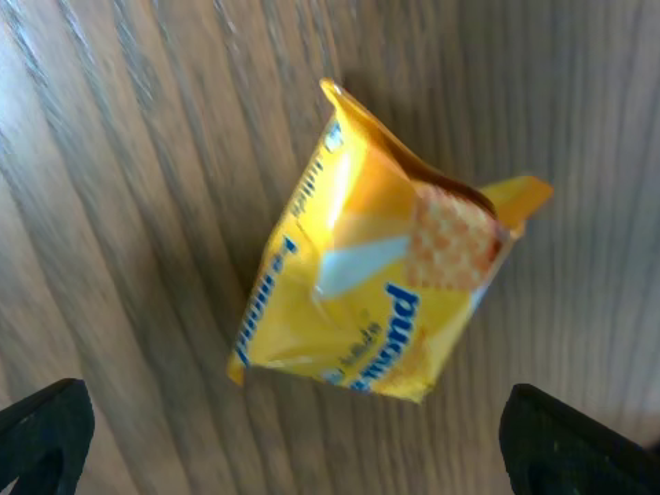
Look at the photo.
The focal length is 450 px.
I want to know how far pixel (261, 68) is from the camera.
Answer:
4.0in
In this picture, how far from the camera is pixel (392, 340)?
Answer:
4.2in
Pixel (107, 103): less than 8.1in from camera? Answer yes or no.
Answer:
yes
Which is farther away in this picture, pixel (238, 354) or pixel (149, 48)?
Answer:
pixel (238, 354)
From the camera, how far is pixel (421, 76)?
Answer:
4.5in
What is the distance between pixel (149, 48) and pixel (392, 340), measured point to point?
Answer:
3.3in
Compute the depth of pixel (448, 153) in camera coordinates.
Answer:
5.0in
